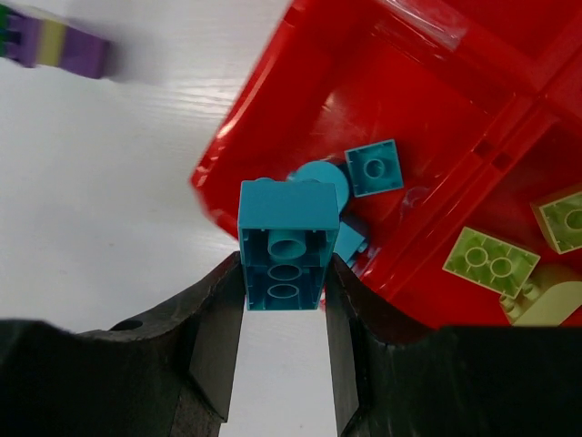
- Does the red tray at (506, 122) lie closer than 2in to the tips of the claw?
- no
- fingers to the purple lego at (84, 49) how far
(Unit: inches) Answer in a sentence.
- The gap between the jaw tips and the purple lego at (84, 49) is about 9.4in.
- Is the green brick at (482, 259) rightward of where the gripper currently is?
- yes
- From the tips of the fingers, how far forward along the approach axis is the green brick at (482, 259) in inches? Answer in a sentence.
- The forward offset of the green brick at (482, 259) from the gripper's fingertips along the approach axis is 1.6in.
